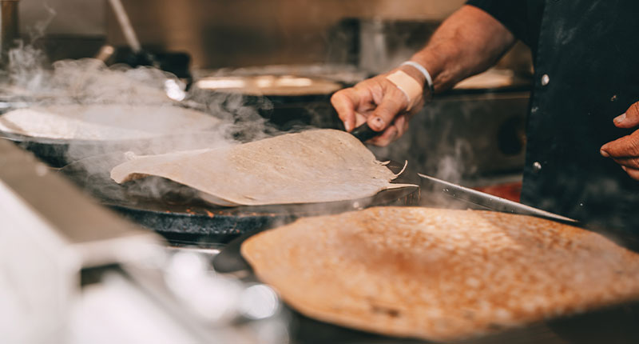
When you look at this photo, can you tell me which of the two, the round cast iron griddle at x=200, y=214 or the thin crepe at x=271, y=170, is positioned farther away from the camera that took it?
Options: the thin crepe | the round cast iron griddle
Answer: the thin crepe
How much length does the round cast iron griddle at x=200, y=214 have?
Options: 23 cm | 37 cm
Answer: 37 cm
